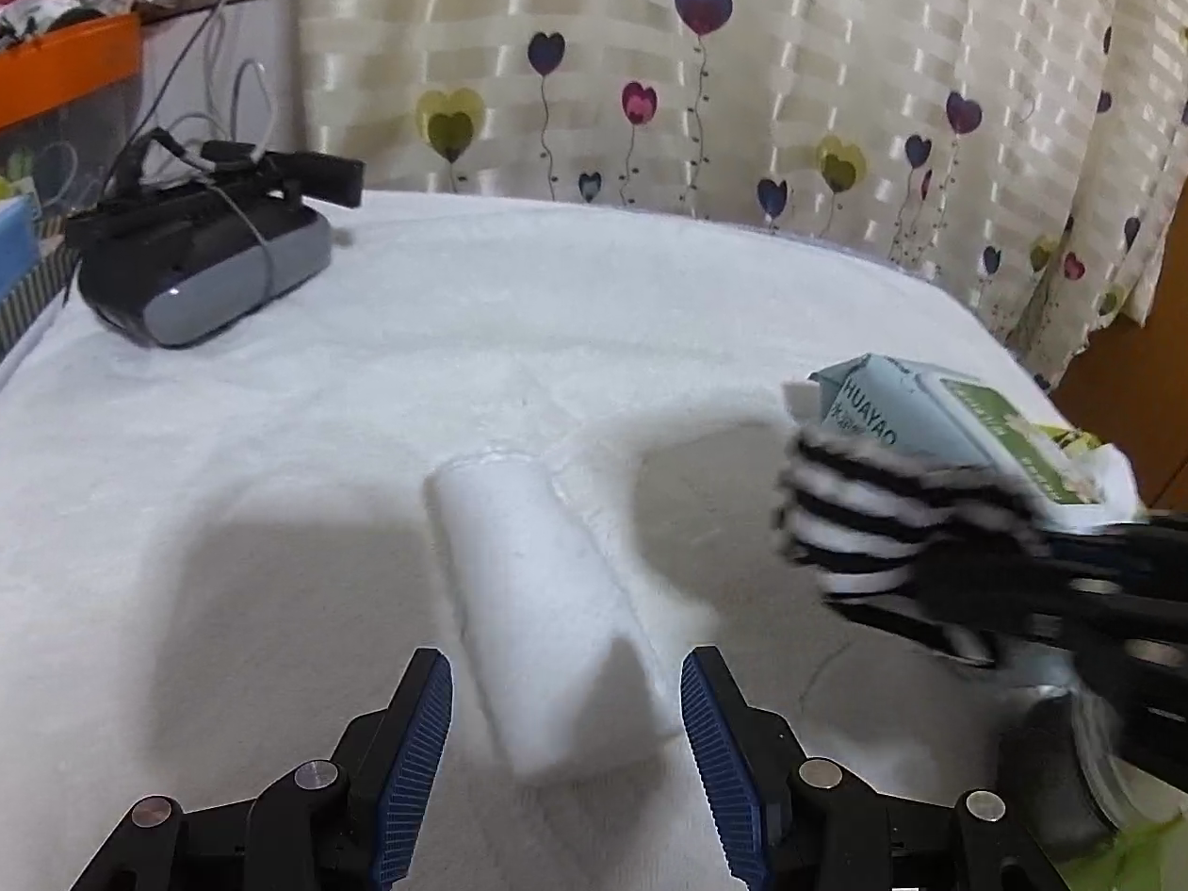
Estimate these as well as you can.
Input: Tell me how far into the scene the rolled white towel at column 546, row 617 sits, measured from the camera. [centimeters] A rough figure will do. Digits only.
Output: 15
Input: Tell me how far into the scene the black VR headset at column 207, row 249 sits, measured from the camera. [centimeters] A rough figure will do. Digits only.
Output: 22
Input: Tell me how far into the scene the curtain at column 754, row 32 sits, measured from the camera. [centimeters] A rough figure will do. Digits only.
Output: 42
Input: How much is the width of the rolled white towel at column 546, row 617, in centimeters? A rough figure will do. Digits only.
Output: 5
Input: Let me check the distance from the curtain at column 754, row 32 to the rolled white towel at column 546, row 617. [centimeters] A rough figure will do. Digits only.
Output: 62
